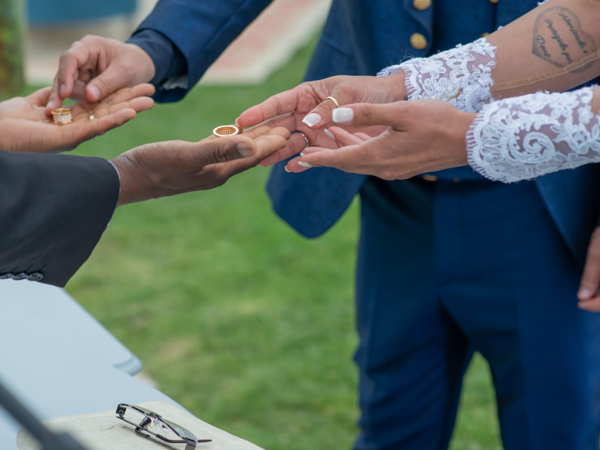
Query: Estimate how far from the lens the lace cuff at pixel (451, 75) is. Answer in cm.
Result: approximately 115.1 centimeters
